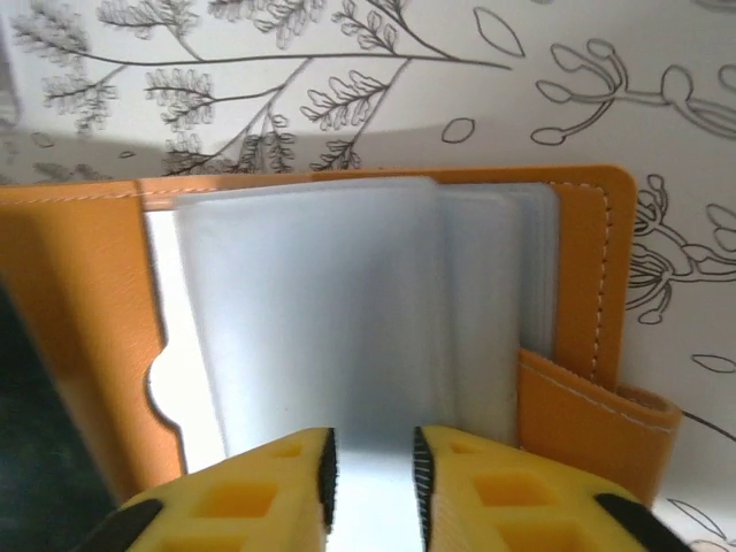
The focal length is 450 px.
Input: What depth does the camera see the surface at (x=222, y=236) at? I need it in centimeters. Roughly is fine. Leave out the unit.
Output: 9
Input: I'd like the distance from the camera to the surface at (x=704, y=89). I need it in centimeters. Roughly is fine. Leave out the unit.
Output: 7
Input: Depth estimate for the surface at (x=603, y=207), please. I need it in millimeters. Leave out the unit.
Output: 71
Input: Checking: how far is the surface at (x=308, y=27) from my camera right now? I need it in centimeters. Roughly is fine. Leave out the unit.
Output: 9
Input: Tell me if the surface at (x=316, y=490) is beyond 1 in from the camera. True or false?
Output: true
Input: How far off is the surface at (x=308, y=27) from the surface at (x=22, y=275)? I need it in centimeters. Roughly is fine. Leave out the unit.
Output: 9
